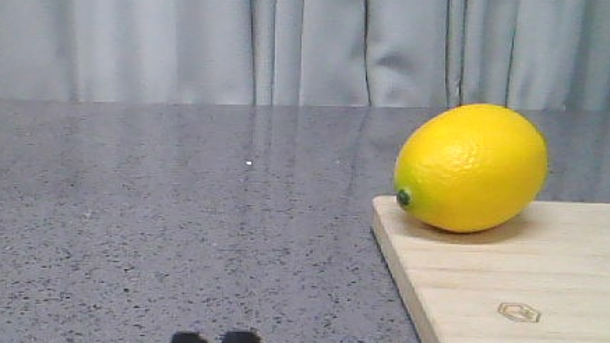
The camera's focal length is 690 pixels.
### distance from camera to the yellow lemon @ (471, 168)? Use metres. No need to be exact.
Looks like 0.35 metres.

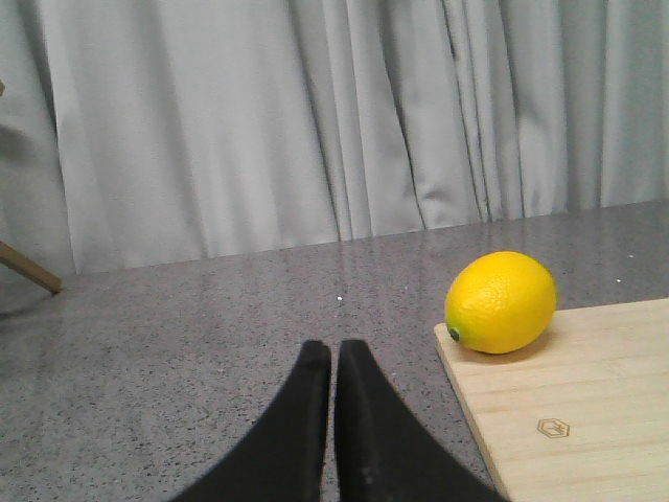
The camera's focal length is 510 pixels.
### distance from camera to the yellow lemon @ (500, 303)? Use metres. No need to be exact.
Looks like 0.34 metres.

